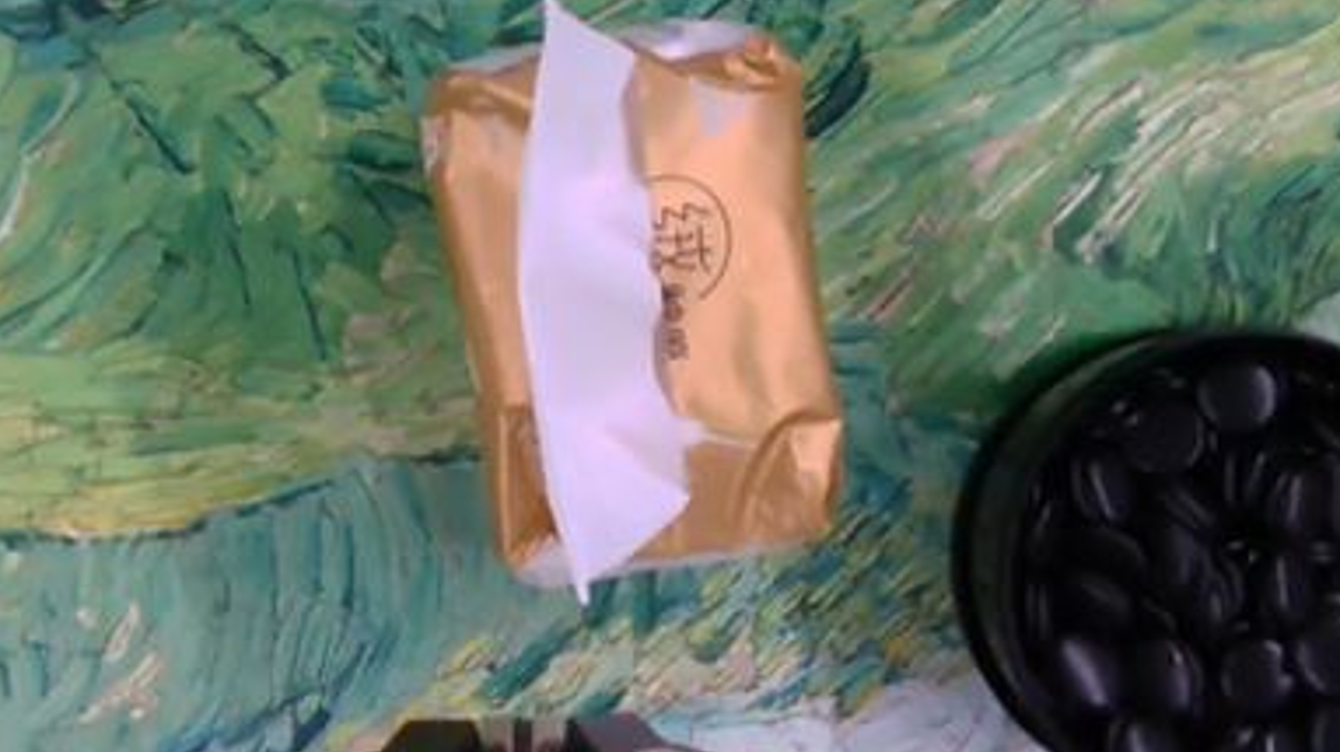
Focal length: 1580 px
For this image, determine the depth of the black round container. Report lengths in centimeters. Answer: 41 centimetres
For this image, determine the depth of the white napkin. Report lengths in centimeters. Answer: 36 centimetres
what is distance of the tan-yellow tissue pack to the camera
Report lengths in centimeters. Answer: 39 centimetres
Is the tan-yellow tissue pack more than 20 centimetres wide, edge to edge? Answer: nope
What is the maximum extent of the tan-yellow tissue pack? Report lengths in centimeters. Answer: 13 centimetres
